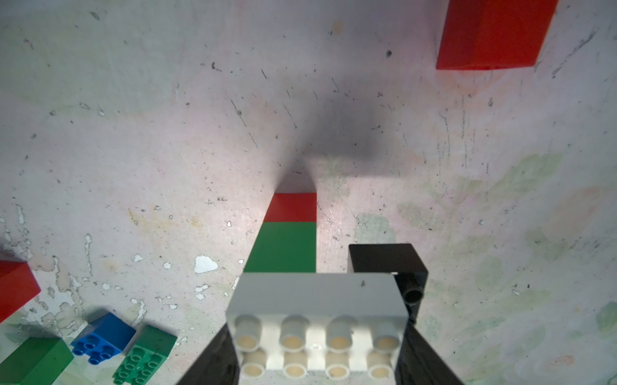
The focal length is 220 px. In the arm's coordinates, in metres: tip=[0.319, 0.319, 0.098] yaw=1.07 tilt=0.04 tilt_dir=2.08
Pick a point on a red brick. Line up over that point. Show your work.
Red brick: at (293, 206)
Spot straight below the gripper: (310, 218)
Offset right in the picture ≈ -0.012 m
Offset up in the picture ≈ 0.021 m
Picture right, in the arm's axes = (cos(yaw), sin(yaw)) = (cos(1.07), sin(1.07)) = (0.480, 0.877)
Picture up, in the arm's axes = (-sin(yaw), cos(yaw)) = (-0.877, 0.480)
Move = offset right × picture right + offset up × picture up = -0.012 × (0.480, 0.877) + 0.021 × (-0.877, 0.480) = (-0.024, 0.000) m
Goal = tip + move = (0.319, 0.319) + (-0.024, 0.000) = (0.295, 0.319) m
Length of the move = √((-0.024)² + 0.000²) = 0.024 m
Lined up before moving (within 0.02 m)? 0.024 ≥ 0.02, so no
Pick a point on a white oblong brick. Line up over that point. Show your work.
White oblong brick: at (317, 320)
Spot straight below the gripper: (310, 218)
Offset right in the picture ≈ 0.000 m
Offset up in the picture ≈ 0.026 m (measured parallel to the ground, though from here the point appears below the landing spot)
Picture right, in the arm's axes = (cos(yaw), sin(yaw)) = (cos(1.07), sin(1.07)) = (0.480, 0.877)
Picture up, in the arm's axes = (-sin(yaw), cos(yaw)) = (-0.877, 0.480)
Move = offset right × picture right + offset up × picture up = 0.000 × (0.480, 0.877) + 0.026 × (-0.877, 0.480) = (-0.023, 0.012) m
Goal = tip + move = (0.319, 0.319) + (-0.023, 0.012) = (0.296, 0.331) m
Length of the move = √((-0.023)² + 0.012²) = 0.026 m
Lined up before moving (within 0.02 m)? 0.026 ≥ 0.02, so no
